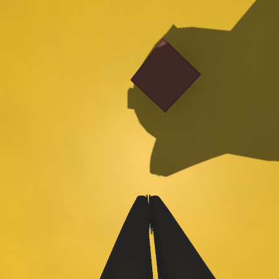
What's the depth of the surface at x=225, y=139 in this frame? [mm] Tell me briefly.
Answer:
From the viewpoint of this photo, the surface at x=225, y=139 is 140 mm away.
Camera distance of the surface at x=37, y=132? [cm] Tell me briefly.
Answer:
Relative to the camera, the surface at x=37, y=132 sits at a depth of 17.2 cm.
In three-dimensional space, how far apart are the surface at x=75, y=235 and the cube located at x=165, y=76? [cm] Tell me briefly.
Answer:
distance from the surface at x=75, y=235 to the cube located at x=165, y=76 is roughly 18.4 cm
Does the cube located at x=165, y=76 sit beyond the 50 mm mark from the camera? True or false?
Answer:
true
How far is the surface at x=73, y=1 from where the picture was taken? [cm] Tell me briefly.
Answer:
Seen from the camera, the surface at x=73, y=1 lies at a depth of 13.6 cm.
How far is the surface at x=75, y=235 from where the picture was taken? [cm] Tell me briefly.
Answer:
In this image, the depth of the surface at x=75, y=235 is roughly 19.9 cm.
